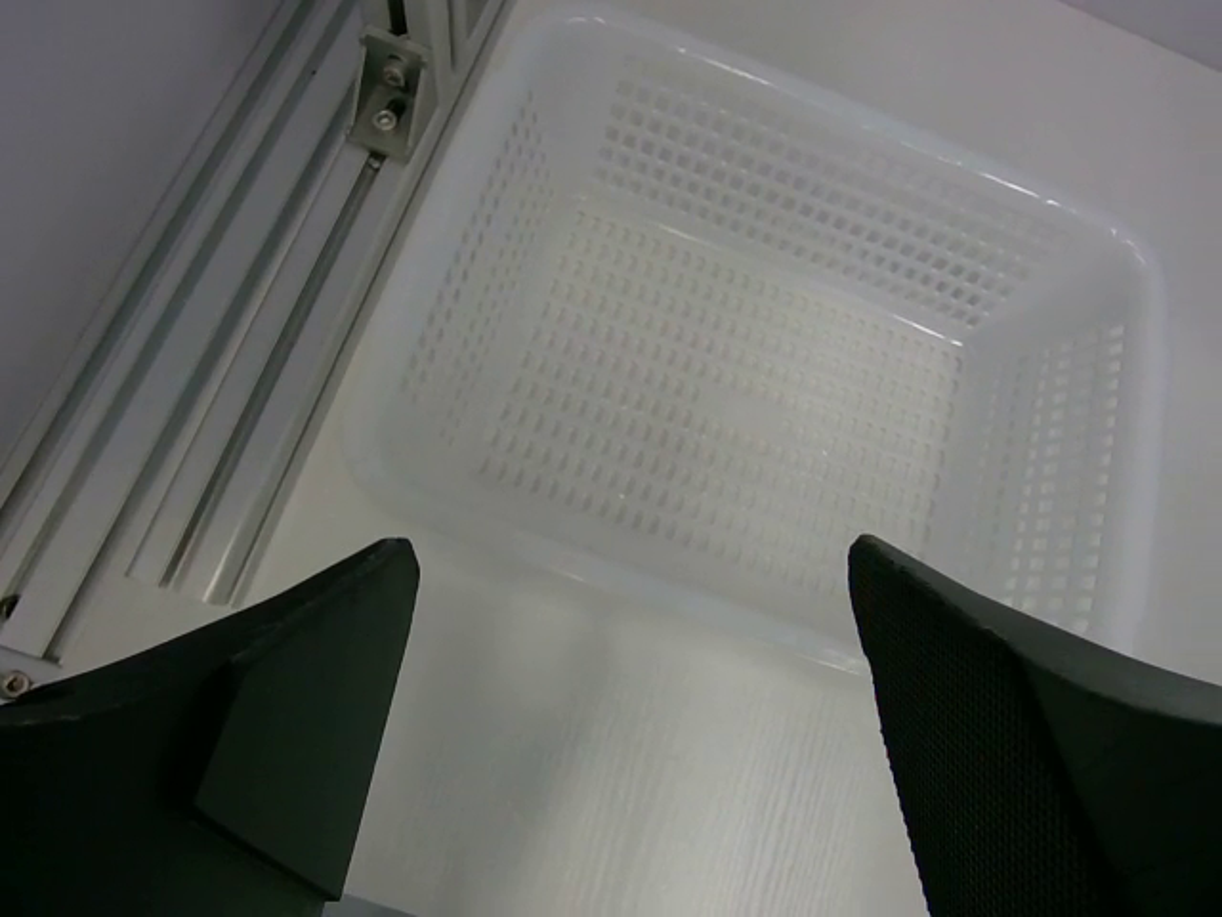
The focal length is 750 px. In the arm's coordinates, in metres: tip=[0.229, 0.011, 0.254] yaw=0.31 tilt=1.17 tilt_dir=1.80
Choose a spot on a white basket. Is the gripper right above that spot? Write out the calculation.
White basket: pixel (715, 325)
Spot straight below the gripper: (538, 631)
Error right in the picture ~ 0.095 m
Error up in the picture ~ 0.173 m
Picture right, in the arm's axes = (cos(yaw), sin(yaw)) = (cos(0.31), sin(0.31)) = (0.952, 0.305)
Picture up, in the arm's axes = (-sin(yaw), cos(yaw)) = (-0.305, 0.952)
Move = error right * picture right + error up * picture up = 0.095 * (0.952, 0.305) + 0.173 * (-0.305, 0.952) = (0.038, 0.194) m
Goal = tip + move = (0.229, 0.011) + (0.038, 0.194) = (0.267, 0.205) m
Length of the move = sqrt(0.038**2 + 0.194**2) = 0.198 m
Lined up (within 0.02 m)? 0.198 >= 0.02, so no
